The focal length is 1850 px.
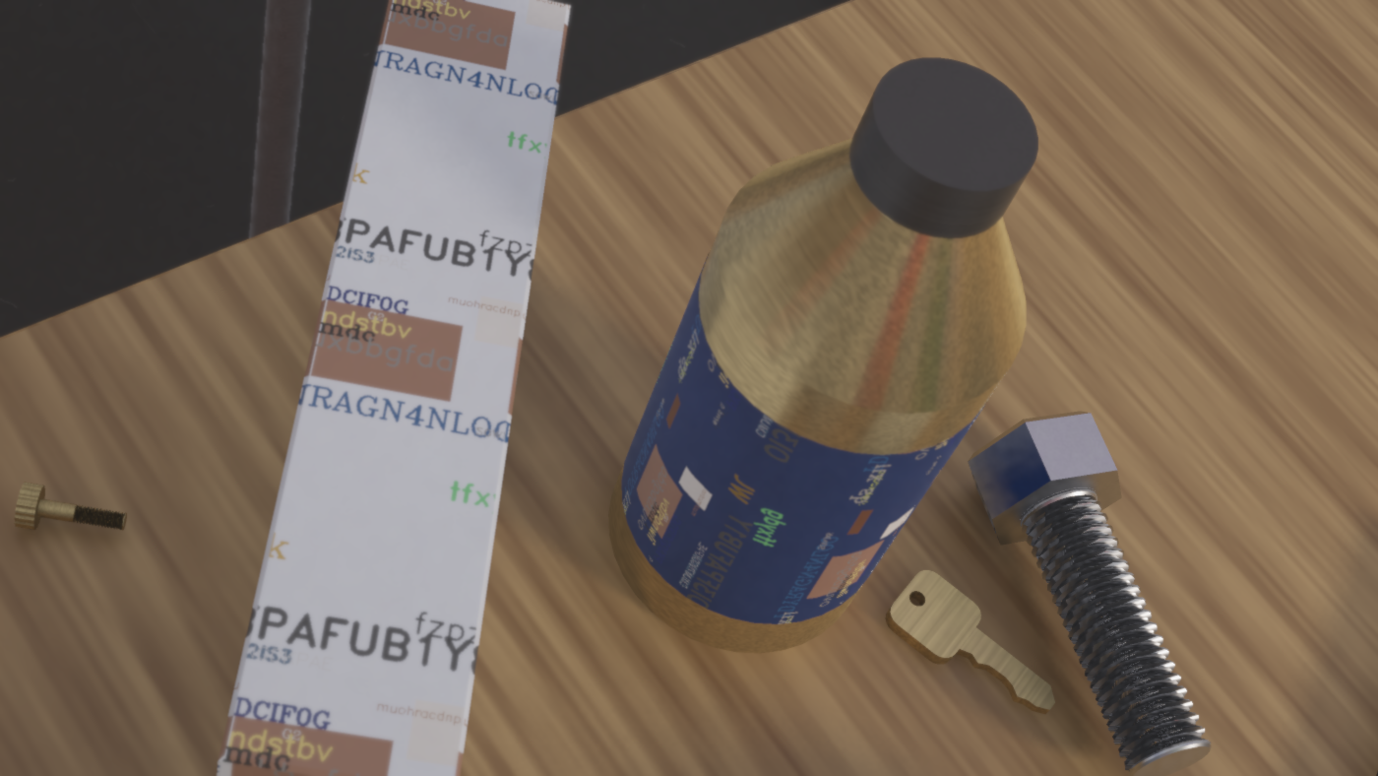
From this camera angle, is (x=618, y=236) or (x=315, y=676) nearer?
(x=315, y=676)

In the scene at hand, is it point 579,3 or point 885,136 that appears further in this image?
point 579,3

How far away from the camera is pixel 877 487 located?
0.36 meters

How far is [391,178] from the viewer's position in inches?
13.92

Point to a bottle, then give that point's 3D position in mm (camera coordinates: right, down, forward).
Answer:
(828,363), at (25, -4, 333)

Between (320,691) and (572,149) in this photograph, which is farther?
(572,149)

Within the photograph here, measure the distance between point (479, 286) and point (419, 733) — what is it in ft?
0.29

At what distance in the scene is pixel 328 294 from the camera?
33.5 centimetres

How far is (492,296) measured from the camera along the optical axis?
1.128ft

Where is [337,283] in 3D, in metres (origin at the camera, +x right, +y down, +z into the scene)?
(-0.064, -0.019, 0.337)

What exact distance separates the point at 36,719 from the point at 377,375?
11.0 cm

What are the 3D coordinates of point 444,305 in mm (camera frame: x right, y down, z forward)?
(-45, -15, 340)

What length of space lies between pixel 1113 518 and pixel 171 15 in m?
1.32

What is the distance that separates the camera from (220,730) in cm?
37.9

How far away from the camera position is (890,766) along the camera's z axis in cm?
41.0

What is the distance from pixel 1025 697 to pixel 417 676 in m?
0.18

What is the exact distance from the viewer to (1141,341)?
498 mm

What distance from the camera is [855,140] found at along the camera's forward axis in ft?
1.06
